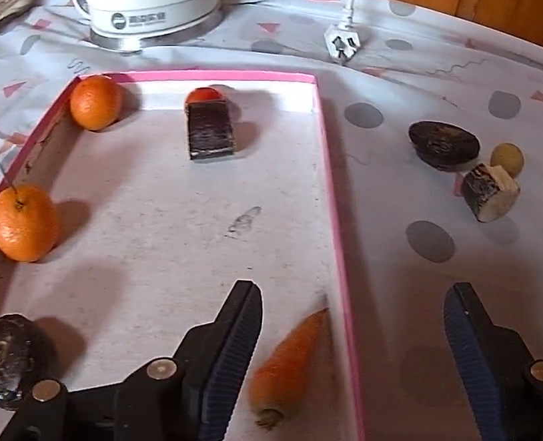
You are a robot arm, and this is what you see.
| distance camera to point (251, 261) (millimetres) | 206 |
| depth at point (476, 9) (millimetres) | 393 |
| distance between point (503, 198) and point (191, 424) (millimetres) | 218 |
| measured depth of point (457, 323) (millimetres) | 101 |
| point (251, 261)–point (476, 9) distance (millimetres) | 410 |
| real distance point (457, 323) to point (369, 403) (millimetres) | 78 |
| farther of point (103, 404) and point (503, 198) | point (503, 198) |
